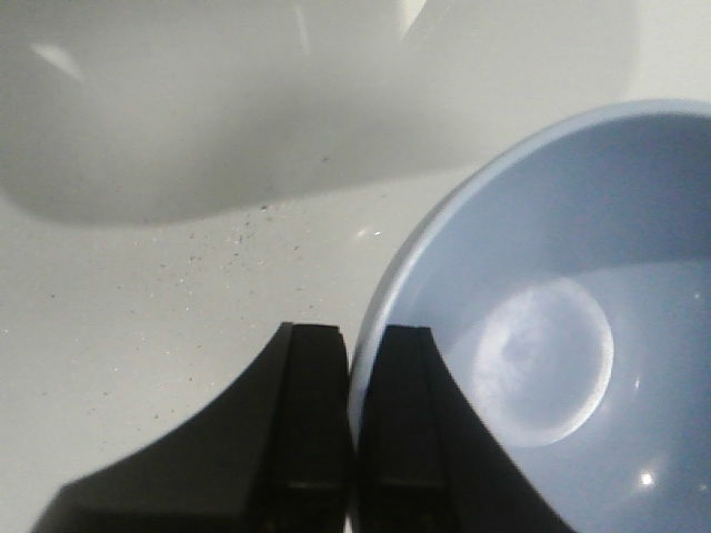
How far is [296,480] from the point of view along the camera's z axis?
72mm

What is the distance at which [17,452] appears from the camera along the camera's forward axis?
0.214 m

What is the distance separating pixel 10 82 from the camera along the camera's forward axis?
0.219m

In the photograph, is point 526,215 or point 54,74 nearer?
point 526,215

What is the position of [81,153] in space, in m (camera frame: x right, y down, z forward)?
(-0.110, -0.035, 0.221)

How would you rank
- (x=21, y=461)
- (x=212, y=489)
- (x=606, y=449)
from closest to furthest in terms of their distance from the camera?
(x=212, y=489) < (x=606, y=449) < (x=21, y=461)

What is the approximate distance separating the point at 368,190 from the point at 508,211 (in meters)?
0.101

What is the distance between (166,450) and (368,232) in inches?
6.51

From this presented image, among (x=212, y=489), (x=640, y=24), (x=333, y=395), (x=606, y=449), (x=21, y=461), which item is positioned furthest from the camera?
(x=640, y=24)

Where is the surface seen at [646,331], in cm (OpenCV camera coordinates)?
(8.5, 2.6, 16.2)

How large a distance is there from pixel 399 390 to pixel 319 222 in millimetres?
143

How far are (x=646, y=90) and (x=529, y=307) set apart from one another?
0.482 ft

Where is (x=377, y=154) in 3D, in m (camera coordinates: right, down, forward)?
(0.009, -0.037, 0.233)

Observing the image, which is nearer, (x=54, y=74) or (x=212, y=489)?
(x=212, y=489)

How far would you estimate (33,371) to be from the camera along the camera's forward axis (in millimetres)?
216

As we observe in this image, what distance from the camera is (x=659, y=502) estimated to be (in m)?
0.156

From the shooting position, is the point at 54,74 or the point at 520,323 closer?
the point at 520,323

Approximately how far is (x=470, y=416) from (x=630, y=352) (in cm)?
10.1

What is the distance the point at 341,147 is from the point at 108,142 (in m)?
0.095

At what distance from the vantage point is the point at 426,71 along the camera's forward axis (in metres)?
0.236

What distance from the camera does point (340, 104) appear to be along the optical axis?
232mm

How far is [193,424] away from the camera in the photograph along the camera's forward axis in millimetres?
78

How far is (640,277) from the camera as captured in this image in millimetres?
159
